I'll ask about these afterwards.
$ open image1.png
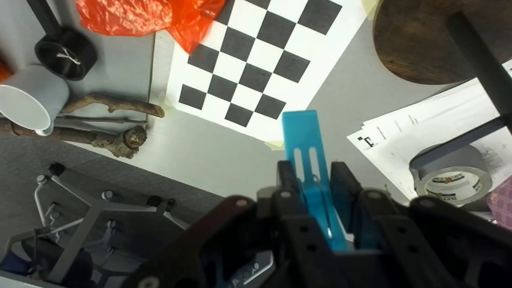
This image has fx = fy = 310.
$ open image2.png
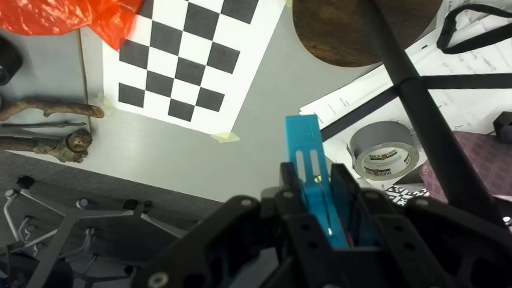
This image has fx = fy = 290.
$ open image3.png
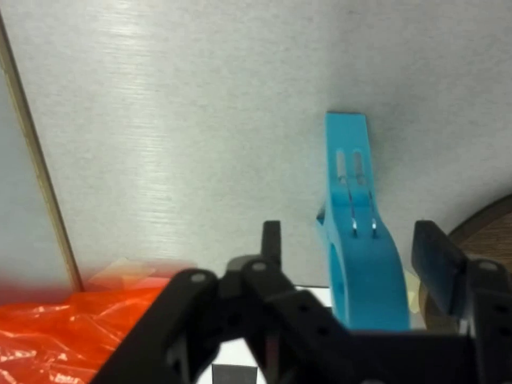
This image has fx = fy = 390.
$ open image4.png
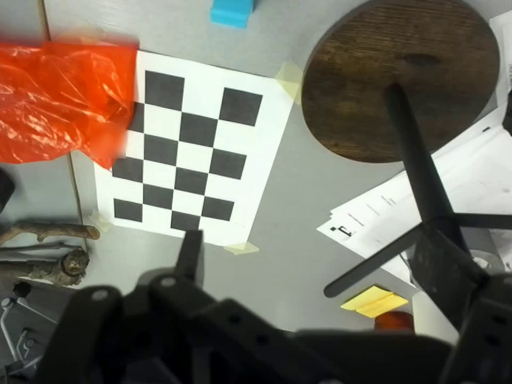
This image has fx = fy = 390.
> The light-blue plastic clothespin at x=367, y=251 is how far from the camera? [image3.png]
0.155 metres
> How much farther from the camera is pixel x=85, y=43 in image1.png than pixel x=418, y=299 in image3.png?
0.167 metres
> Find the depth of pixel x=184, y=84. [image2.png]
0.457 metres
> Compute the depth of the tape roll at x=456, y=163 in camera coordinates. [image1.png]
0.456 metres
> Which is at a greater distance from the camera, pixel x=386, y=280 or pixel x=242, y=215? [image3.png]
Pixel x=242, y=215
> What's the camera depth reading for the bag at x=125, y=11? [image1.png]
0.392 metres
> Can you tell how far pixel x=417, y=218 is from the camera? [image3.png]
0.248 metres
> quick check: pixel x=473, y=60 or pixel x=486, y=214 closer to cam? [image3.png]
Pixel x=473, y=60
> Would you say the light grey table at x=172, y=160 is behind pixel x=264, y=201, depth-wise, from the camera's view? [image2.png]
Yes
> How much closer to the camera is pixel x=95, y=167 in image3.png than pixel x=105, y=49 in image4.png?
0.113 metres
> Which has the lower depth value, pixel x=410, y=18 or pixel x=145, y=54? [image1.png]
Pixel x=410, y=18
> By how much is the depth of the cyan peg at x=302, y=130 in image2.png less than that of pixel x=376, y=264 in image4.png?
0.074 metres
